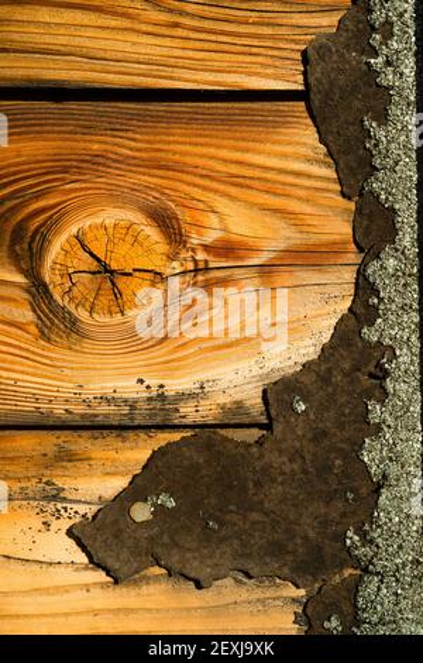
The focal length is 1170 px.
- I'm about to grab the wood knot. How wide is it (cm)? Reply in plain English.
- Around 4.3 cm across.
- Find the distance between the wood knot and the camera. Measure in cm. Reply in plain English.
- It's about 40.8 cm away.
